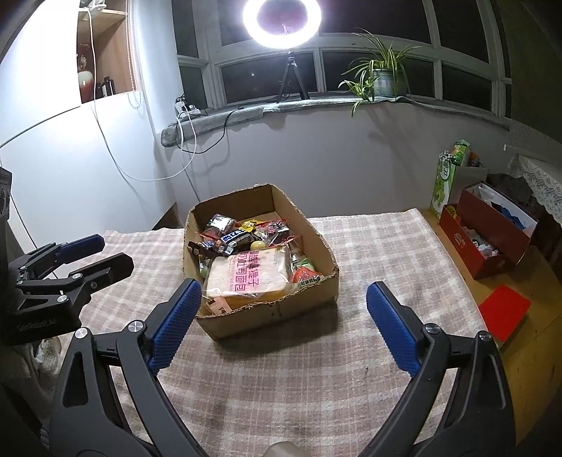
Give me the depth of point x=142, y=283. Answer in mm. ~312 millimeters
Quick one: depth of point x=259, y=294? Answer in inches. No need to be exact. ~9 inches
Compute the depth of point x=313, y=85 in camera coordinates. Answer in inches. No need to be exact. ~47 inches
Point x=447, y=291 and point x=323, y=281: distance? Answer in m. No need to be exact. ~0.19 meters
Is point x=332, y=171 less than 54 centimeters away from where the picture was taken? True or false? False
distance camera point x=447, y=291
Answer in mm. ~219 millimeters
